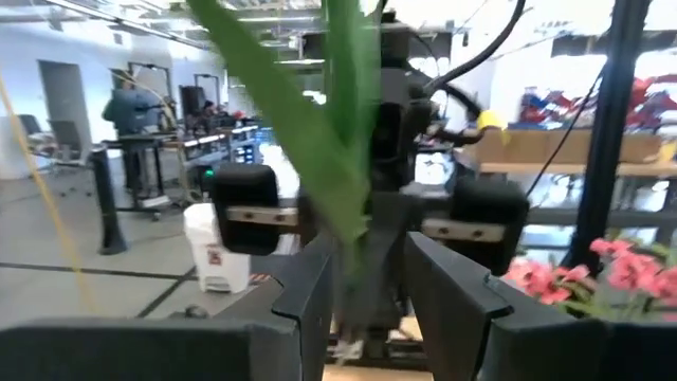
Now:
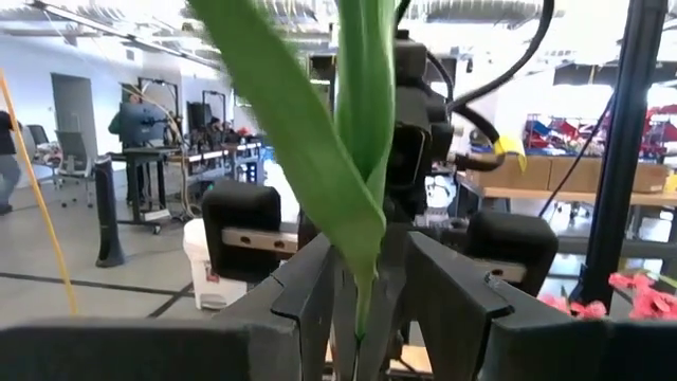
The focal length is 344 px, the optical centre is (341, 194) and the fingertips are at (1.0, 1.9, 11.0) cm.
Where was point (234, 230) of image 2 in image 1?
[237, 208]
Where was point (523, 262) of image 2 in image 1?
[501, 223]
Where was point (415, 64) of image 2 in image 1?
[399, 45]
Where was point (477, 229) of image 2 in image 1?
[458, 196]
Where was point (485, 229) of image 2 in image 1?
[464, 194]
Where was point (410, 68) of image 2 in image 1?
[395, 49]
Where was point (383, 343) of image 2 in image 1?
[381, 311]
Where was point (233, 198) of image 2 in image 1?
[235, 177]
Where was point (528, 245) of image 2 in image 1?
[503, 206]
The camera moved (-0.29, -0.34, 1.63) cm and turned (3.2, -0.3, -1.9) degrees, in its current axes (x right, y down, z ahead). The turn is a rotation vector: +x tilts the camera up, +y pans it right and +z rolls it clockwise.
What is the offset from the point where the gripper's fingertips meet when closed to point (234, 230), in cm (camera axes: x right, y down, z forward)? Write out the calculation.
Same point in image 1: (237, 208)
Lens distortion: small
With the camera's turn undone = (237, 208) rotated by (-3.2, 0.3, 1.9) degrees = (238, 224)
Shift in y = 224 - 230 = -6 px, too small to triangulate
Depth ~ 19.5 cm
Right of the camera = (x - centre x) * depth / focal length = (234 - 341) * 19.5 / 344 = -6.1 cm
Down from the camera = (y - centre y) * depth / focal length = (230 - 194) * 19.5 / 344 = 2.0 cm
Offset = (right, down, depth) - fingertips = (-6.1, 2.0, 19.5) - (1.0, 1.9, 11.0) = (-7.1, 0.1, 8.5) cm
Between the fingers? no
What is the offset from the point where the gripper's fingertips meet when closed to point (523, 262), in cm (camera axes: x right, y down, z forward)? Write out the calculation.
Same point in image 1: (501, 223)
Lens distortion: small
With the camera's turn undone = (501, 223) rotated by (-3.2, 0.3, 1.9) degrees = (503, 248)
Shift in x = 503 - 523 = -20 px
Pixels from centre = 503 - 341 = 162 px
Depth = (focal length * move right - pixels from centre * move ahead) / shift = (344 * (-0.29) - 162 * 1.63) / (-20) = (-99.76 - 264.06) / (-20) = -363.82 / (-20) = 18.2 cm
Right of the camera = (x - centre x) * depth / focal length = (523 - 341) * 18.2 / 344 = 9.6 cm
Down from the camera = (y - centre y) * depth / focal length = (262 - 194) * 18.2 / 344 = 3.6 cm
Offset = (right, down, depth) - fingertips = (9.6, 3.6, 18.2) - (1.0, 1.9, 11.0) = (8.6, 1.7, 7.2) cm
Between the fingers? no
